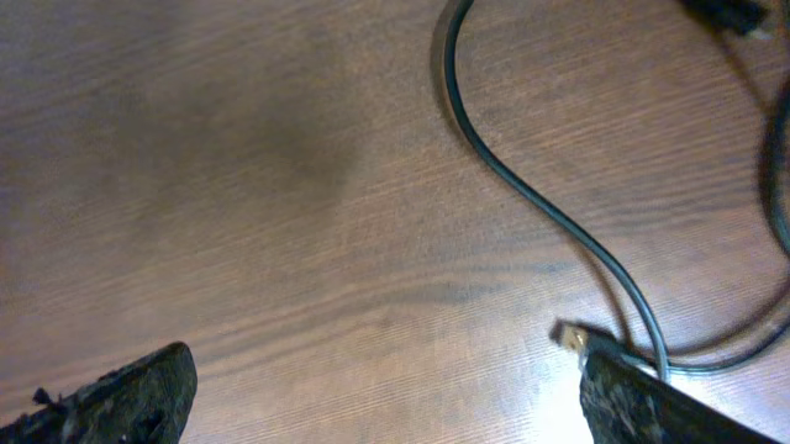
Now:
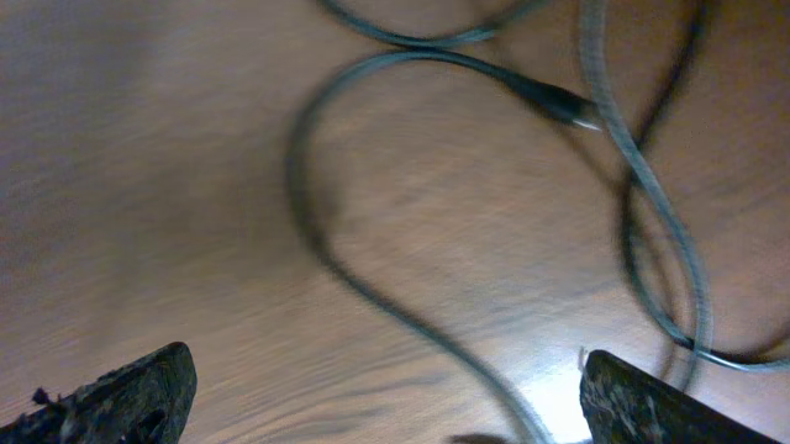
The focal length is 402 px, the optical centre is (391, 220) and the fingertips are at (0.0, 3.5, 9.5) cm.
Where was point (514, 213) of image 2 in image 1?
[655, 123]
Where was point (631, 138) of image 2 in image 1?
out of view
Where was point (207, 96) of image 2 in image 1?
out of view
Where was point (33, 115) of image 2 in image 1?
out of view
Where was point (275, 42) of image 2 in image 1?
out of view
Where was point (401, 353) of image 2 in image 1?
[526, 239]
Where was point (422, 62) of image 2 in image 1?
out of view
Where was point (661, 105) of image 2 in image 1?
out of view
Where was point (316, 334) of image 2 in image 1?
[449, 210]
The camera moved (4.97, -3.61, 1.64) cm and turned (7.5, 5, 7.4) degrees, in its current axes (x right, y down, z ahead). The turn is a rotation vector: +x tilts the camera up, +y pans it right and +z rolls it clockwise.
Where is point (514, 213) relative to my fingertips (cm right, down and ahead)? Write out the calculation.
In image 1: (655, 123)
Lens distortion: small
Corrected for the turn = (655, 123) rotated by (-7.5, -5, -7.4) degrees = (591, 152)
Parallax in x = 591 - 514 = 77 px
Pixels from centre = 591 - 391 = 200 px
Depth = (focal length × move right - pixels from centre × move ahead) / parallax = (402 × 4.97 - 200 × 1.64) / 77 = (1997.94 - 328) / 77 = 1669.94 / 77 = 21.7 cm
Right of the camera = (x - centre x) × depth / focal length = (514 - 391) × 21.7 / 402 = 6.6 cm
Down from the camera = (y - centre y) × depth / focal length = (213 - 220) × 21.7 / 402 = -0.4 cm
Offset = (right, down, depth) - fingertips = (6.6, -0.4, 21.7) - (0.0, 3.5, 9.5) = (6.6, -3.9, 12.2) cm
Between the fingers? no
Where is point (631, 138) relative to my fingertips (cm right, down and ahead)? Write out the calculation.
In image 1: out of view, so can't triangulate
Depth ≈ 21.7 cm
Right of the camera ≈ 13.1 cm
Down from the camera ≈ -4.5 cm
Offset = (right, down, depth) - fingertips = (13.1, -4.5, 21.7) - (0.0, 3.5, 9.5) = (13.1, -8.0, 12.2) cm
Between the fingers? no
